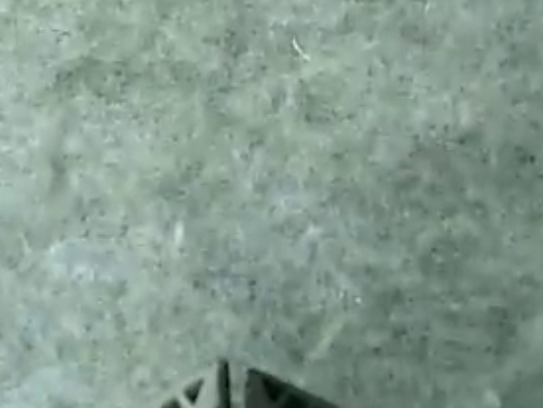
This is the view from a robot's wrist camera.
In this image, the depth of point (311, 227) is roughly 161 millimeters.
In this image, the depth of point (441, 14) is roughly 173 millimeters.
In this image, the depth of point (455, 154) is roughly 164 millimeters.
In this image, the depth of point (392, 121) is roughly 167 millimeters.
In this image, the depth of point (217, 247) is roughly 162 millimeters.
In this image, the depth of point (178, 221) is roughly 164 millimeters.
